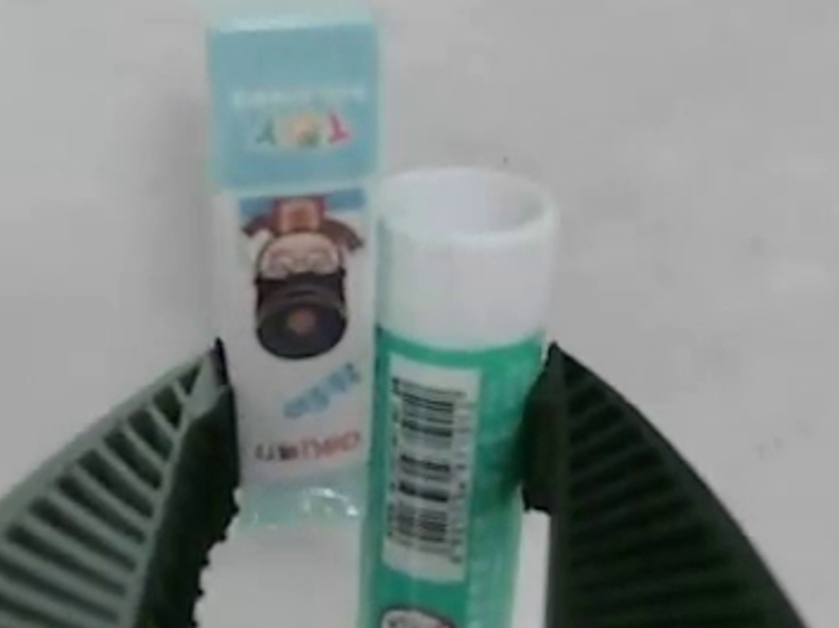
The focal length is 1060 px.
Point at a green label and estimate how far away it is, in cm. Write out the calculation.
Location: (445, 456)
Opposite edges: (367, 506), (520, 517)
Span in the image = √((520 − 367)² + (517 − 506)²) = 153 px
Real span ≈ 1.8 cm
Depth = focal length × real span / span in the image = 1060 × 1.8 / 153 = 12.5 cm
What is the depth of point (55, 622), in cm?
8.9
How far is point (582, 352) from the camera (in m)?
0.16
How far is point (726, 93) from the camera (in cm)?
14.5
